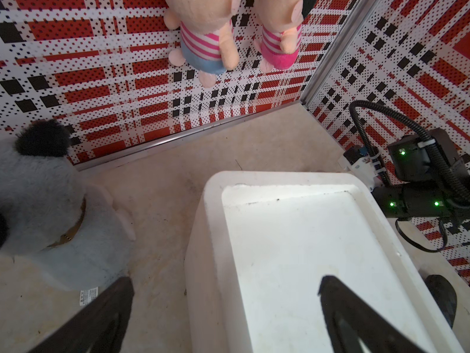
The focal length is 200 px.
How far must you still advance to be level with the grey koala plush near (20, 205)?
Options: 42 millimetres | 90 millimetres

90 millimetres

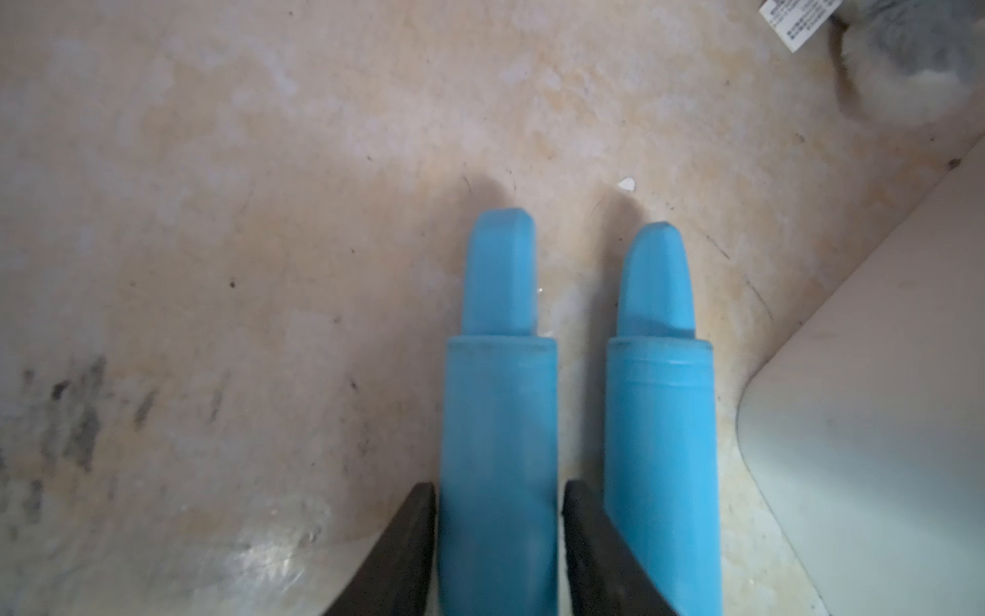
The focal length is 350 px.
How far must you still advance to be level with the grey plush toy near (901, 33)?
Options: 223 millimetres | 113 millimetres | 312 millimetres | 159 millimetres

113 millimetres

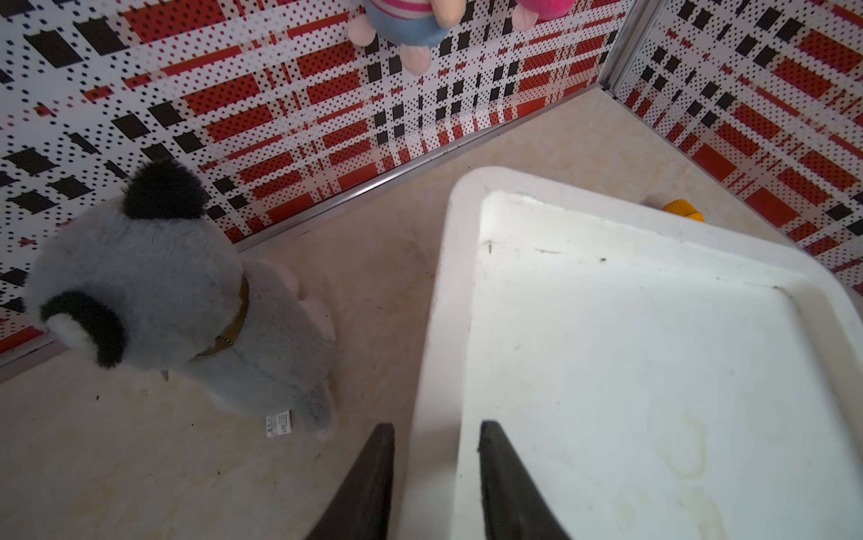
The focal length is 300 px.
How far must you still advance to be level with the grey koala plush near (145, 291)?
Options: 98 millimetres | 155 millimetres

98 millimetres

